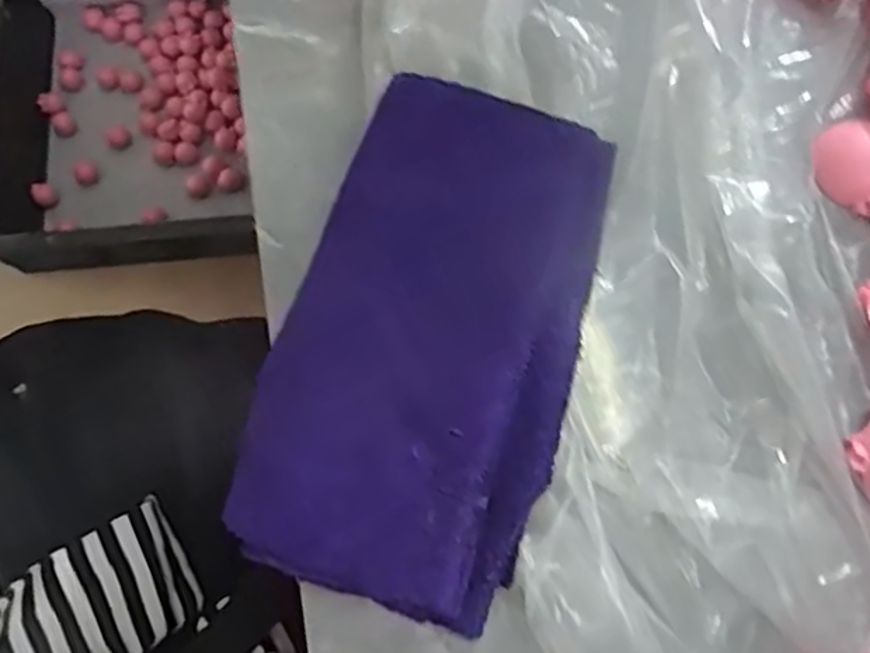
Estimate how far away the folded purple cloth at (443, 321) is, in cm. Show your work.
Endpoints: (509, 100), (348, 593)
Actual size ≈ 15.5 cm
Size in the image = √((509 - 348)² + (593 - 100)²) = 519 px
Focal length ≈ 790 px
Distance = focal length · actual size / size in the image = 790 · 15.5 / 519 = 23.6 cm
